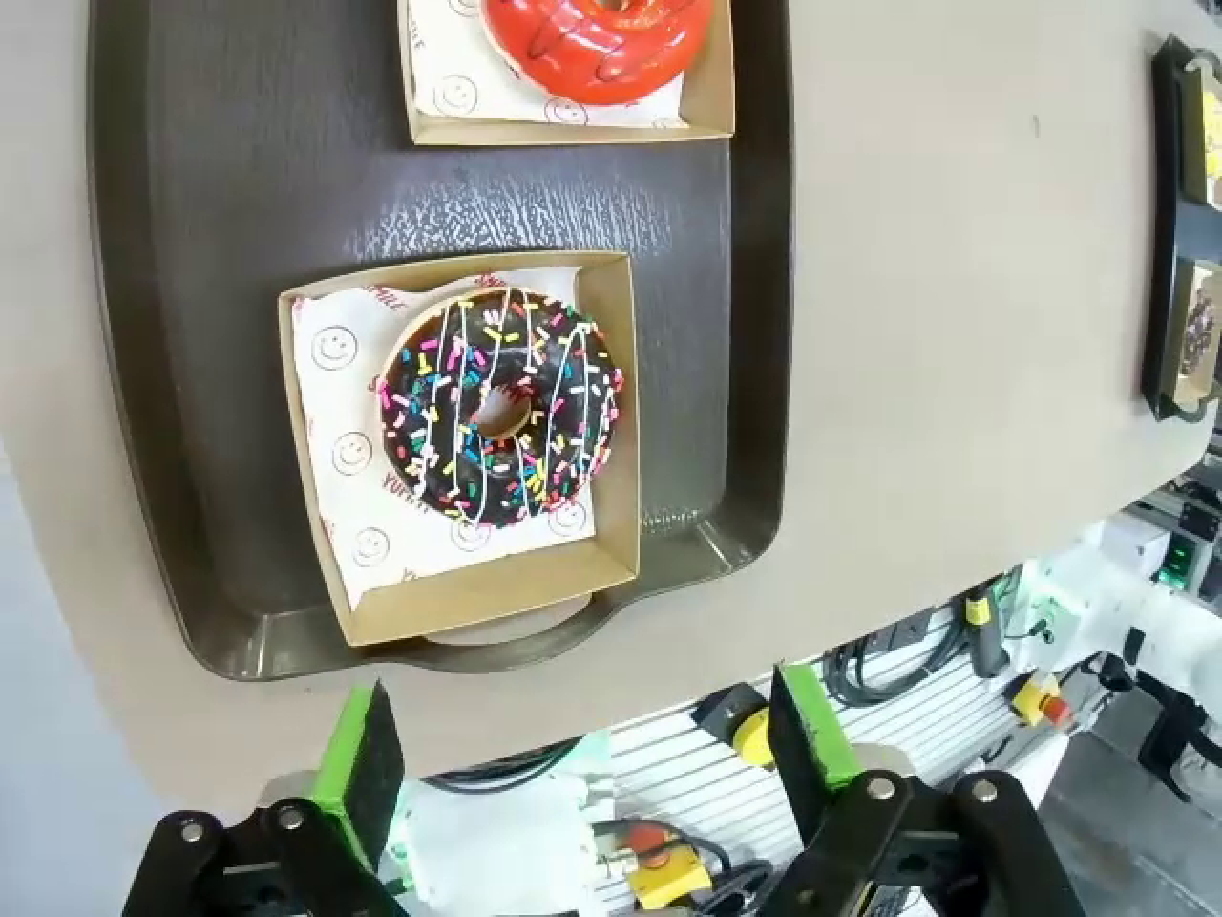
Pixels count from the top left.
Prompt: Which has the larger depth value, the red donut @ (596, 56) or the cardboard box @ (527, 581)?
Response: cardboard box

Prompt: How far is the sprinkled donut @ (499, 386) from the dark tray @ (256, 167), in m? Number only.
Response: 0.130

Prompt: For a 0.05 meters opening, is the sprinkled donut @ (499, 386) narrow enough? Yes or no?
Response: No.

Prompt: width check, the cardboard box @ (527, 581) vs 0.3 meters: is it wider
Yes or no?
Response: No.

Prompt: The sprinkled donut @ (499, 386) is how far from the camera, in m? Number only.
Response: 0.257

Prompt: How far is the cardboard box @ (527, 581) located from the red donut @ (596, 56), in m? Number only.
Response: 0.218

